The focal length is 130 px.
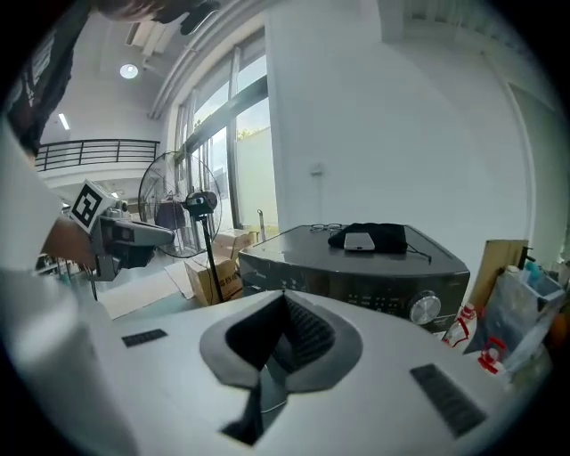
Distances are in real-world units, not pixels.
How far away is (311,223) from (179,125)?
4609 mm

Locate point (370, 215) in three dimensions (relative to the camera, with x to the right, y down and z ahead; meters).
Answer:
(0.584, -0.065, 0.807)

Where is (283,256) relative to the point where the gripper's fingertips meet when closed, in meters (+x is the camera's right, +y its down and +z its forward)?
(0.008, 0.030, 0.241)

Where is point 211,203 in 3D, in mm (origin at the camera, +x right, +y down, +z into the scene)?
(-494, -147, 851)

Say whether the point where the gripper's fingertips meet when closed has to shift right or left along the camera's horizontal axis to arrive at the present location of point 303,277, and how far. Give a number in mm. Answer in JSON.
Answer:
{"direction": "right", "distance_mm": 50}

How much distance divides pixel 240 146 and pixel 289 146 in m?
1.06

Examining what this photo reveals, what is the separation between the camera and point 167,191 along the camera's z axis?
2814 millimetres

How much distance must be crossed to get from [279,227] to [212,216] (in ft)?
5.55

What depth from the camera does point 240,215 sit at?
6.216 ft

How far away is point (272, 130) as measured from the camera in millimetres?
1052

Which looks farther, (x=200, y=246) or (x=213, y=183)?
(x=200, y=246)

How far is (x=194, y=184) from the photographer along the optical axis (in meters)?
2.50

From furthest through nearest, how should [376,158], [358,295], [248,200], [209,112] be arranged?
[209,112] → [248,200] → [376,158] → [358,295]

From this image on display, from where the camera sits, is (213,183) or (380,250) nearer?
(380,250)

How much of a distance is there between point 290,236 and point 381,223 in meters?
0.42

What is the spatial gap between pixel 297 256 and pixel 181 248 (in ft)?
12.95

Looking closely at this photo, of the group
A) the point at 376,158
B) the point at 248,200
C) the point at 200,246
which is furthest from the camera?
the point at 200,246

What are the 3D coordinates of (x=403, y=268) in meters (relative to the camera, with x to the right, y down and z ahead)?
(0.225, 0.082, 0.193)

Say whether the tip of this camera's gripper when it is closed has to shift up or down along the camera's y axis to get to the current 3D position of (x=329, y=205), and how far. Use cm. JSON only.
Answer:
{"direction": "up", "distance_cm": 19.6}

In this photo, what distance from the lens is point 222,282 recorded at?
3.927 ft

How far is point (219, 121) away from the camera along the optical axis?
1753mm

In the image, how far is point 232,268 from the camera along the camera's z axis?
129.6 centimetres

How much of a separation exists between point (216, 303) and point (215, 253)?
564 mm

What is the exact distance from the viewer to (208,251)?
0.90m

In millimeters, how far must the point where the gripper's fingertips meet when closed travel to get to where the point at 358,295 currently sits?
202

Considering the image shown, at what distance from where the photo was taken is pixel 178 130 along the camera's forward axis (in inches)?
108.02

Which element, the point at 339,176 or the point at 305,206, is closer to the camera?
the point at 339,176
